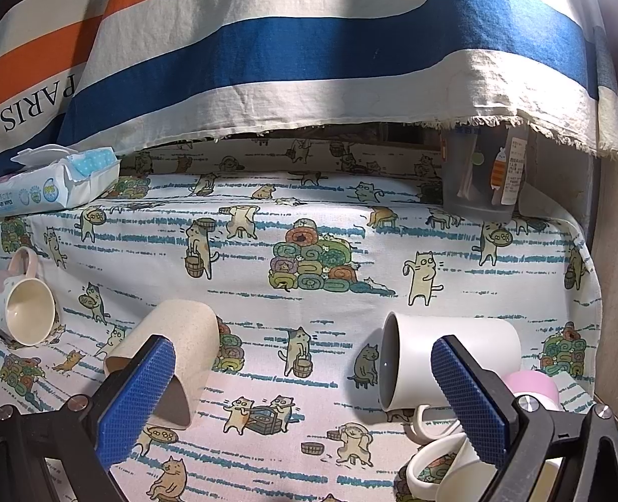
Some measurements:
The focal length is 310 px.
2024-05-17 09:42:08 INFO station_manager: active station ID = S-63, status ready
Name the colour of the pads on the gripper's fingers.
Blue

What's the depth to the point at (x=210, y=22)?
23.1 centimeters.

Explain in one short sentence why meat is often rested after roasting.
Resting lets the juices settle back through the meat so that fewer run out when it is cut.

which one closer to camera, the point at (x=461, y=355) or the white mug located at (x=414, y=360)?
The point at (x=461, y=355).

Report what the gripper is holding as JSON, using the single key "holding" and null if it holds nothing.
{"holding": null}

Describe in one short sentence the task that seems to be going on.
The open gripper seems to be getting ready to pick up or arrange the mugs and cups.

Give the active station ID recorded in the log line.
S-63

